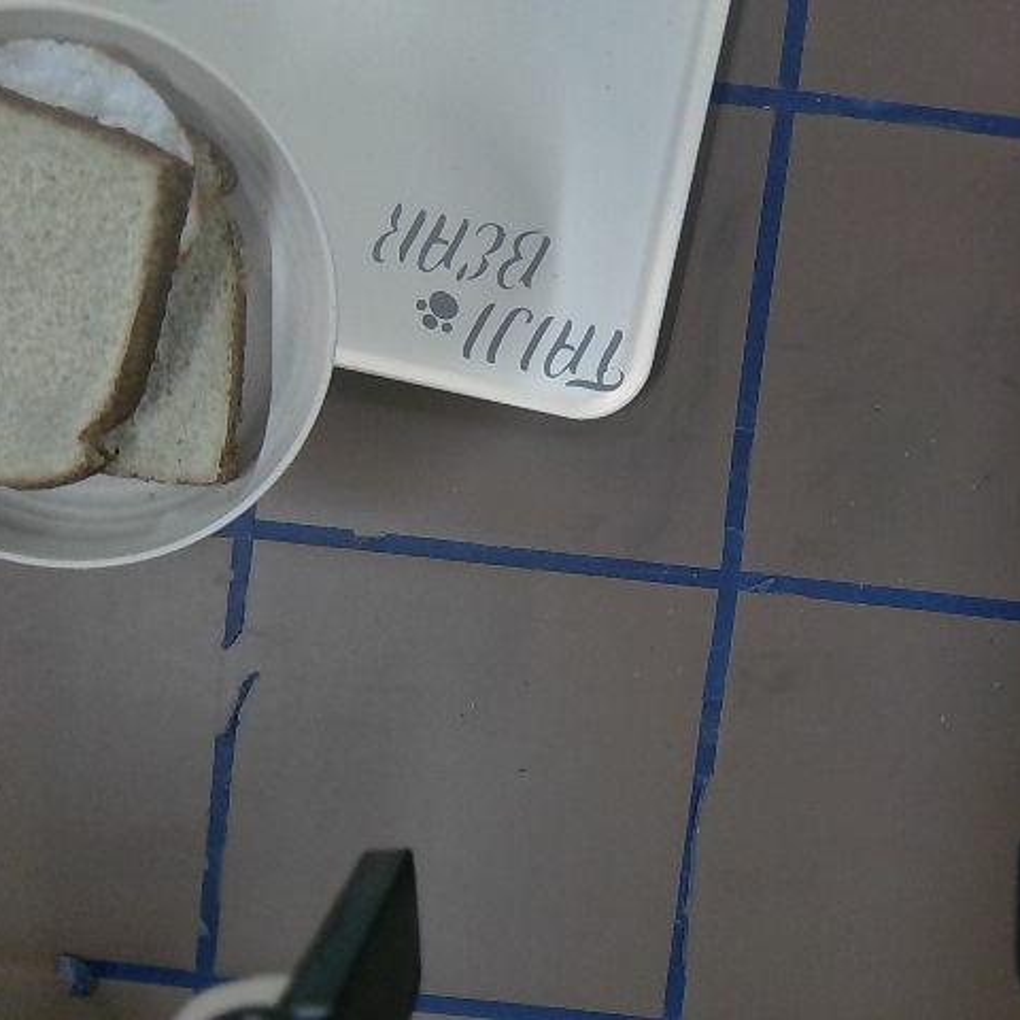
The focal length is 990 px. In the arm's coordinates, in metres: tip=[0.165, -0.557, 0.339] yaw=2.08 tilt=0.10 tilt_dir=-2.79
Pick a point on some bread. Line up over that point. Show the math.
Bread: pixel (69, 207)
Where the gripper would land: (653, 617)
Error right in the picture ≈ -0.184 m
Error up in the picture ≈ 0.154 m
Picture right, in the arm's axes = (cos(yaw), sin(yaw)) = (cos(2.08), sin(2.08)) = (-0.487, 0.873)
Picture up, in the arm's axes = (-sin(yaw), cos(yaw)) = (-0.873, -0.487)
Move = error right · picture right + error up · picture up = -0.184 · (-0.487, 0.873) + 0.154 · (-0.873, -0.487) = (-0.045, -0.236) m
Goal = tip + move = (0.165, -0.557) + (-0.045, -0.236) = (0.120, -0.793) m
Length of the move = √((-0.045)² + (-0.236)²) = 0.240 m
Lined up before the move (within 0.02 m)? 0.240 ≥ 0.02, so no
